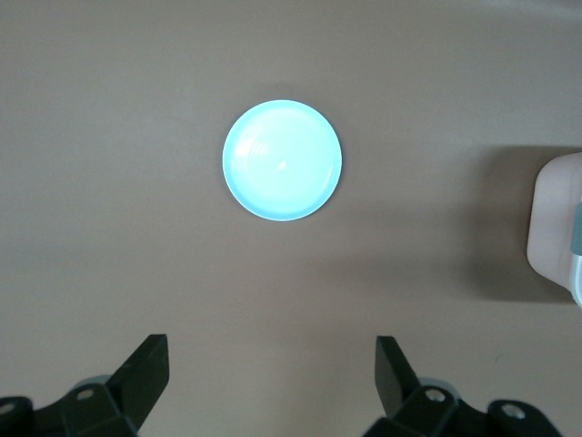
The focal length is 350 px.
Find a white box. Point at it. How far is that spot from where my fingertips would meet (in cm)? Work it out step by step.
Where the fingertips would meet: at (271, 355), depth: about 16.4 cm
White box: at (555, 228), depth: about 49.4 cm
Ahead = object depth - fingertip depth = 49.4 - 16.4 = 33.0 cm
Right of the fingertips: about 38.0 cm
Down from the fingertips: about -5.3 cm
Total distance = sqrt(ahead^2 + right^2 + down^2) = sqrt(33.0^2 + 38.0^2 + (-5.3)^2) = 50.6 cm
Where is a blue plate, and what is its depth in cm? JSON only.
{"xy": [283, 161], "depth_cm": 56.2}
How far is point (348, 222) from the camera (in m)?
0.580
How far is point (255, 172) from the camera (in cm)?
56.6
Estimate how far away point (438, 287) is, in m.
0.592
